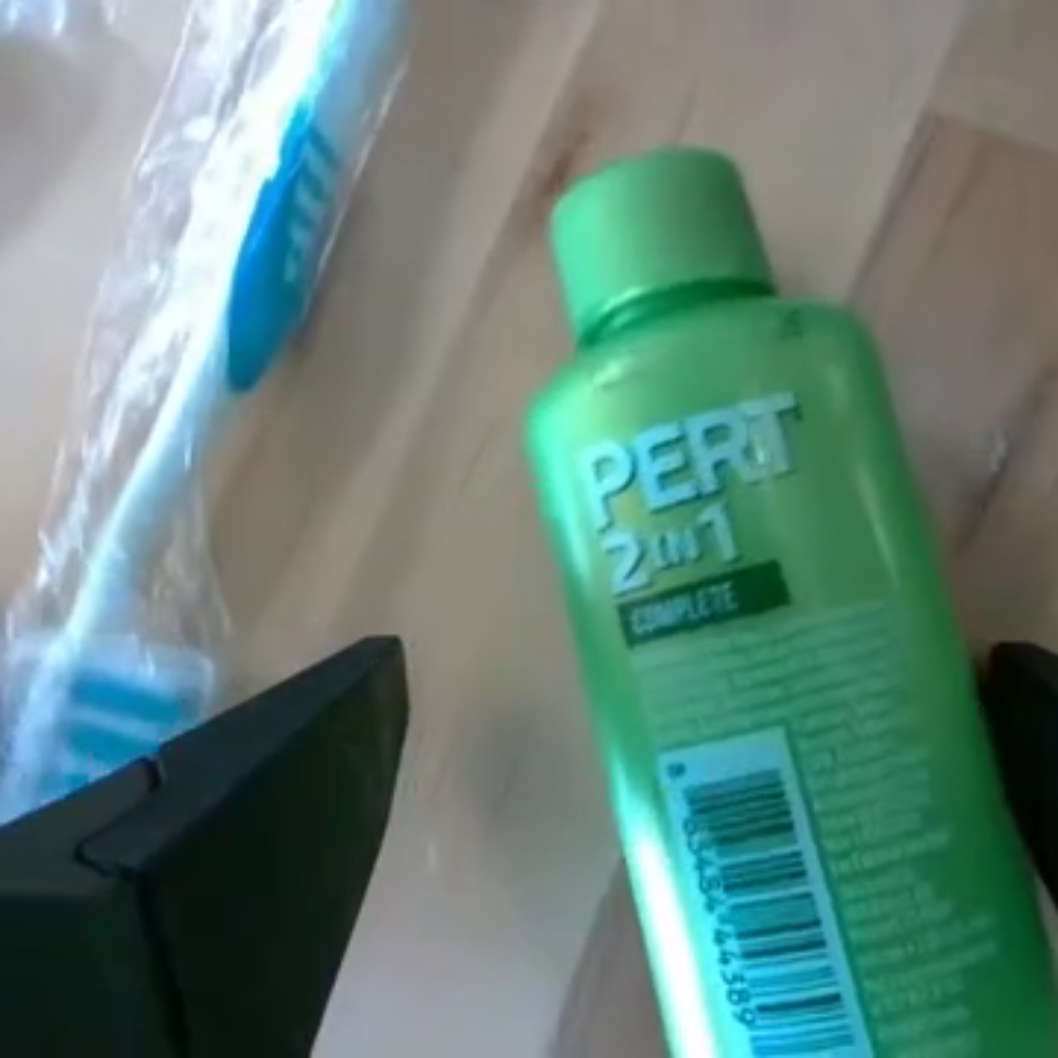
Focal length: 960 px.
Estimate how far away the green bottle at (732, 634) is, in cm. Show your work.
Real size: about 3.5 cm
Opposite edges: (583, 671), (943, 584)
Size in the image = sqrt((943 - 583)^2 + (671 - 584)^2) = 370 px
Distance = focal length * real size / size in the image = 960 * 3.5 / 370 = 9.1 cm
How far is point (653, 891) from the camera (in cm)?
8.9
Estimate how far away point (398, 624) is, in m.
0.11
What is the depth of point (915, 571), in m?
0.09
